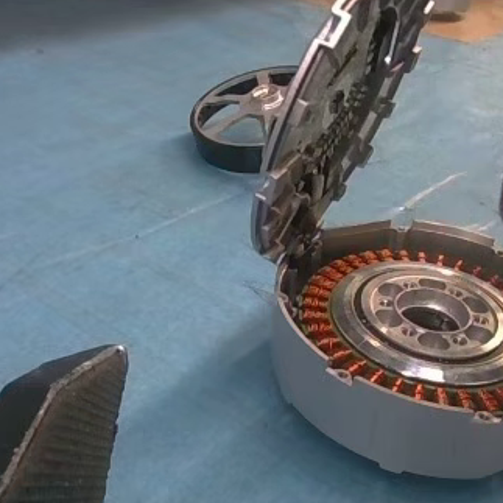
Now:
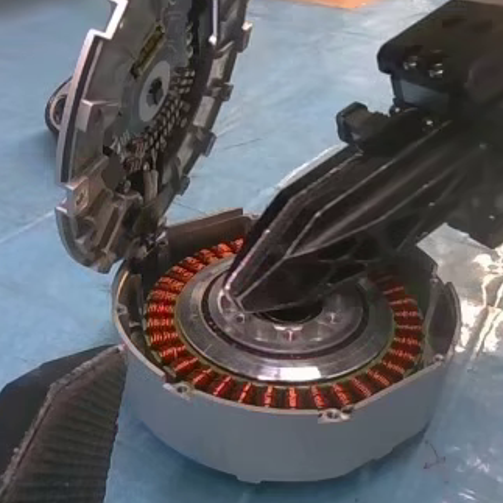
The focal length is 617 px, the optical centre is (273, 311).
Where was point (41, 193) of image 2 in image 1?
[184, 191]
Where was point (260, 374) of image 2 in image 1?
[410, 372]
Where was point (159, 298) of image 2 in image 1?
[313, 293]
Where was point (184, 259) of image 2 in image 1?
[334, 261]
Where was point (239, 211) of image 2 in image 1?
[385, 223]
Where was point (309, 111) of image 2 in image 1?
[432, 137]
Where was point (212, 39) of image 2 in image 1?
[387, 59]
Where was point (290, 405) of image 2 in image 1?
[442, 403]
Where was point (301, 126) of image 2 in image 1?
[426, 152]
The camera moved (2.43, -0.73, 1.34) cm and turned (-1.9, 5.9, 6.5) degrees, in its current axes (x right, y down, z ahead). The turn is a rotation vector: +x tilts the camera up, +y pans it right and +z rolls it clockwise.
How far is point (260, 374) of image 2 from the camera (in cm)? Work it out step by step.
In image 1: (410, 372)
Lens distortion: small
Without the rotation = (410, 372) rotated by (1.9, -5.9, -6.5) degrees = (349, 339)
Disparity in x = 349 - 260 = 89 px
Pixels from centre = 349 - 273 = 76 px
Depth = (focal length * move right - pixels from centre * move ahead) / disparity = (617 * 2.43 - 76 * 1.34) / 89 = (1499.31 - 101.84) / 89 = 1397.47 / 89 = 15.7 cm
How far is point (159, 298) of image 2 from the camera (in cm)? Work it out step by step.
In image 1: (313, 293)
Lens distortion: small
Without the rotation = (313, 293) rotated by (1.9, -5.9, -6.5) degrees = (246, 272)
Disparity in x = 246 - 159 = 87 px
Pixels from centre = 246 - 273 = -27 px
Depth = (focal length * move right - pixels from centre * move ahead) / disparity = (617 * 2.43 - (-27) * 1.34) / 87 = (1499.31 - (-36.18)) / 87 = 1535.49 / 87 = 17.6 cm
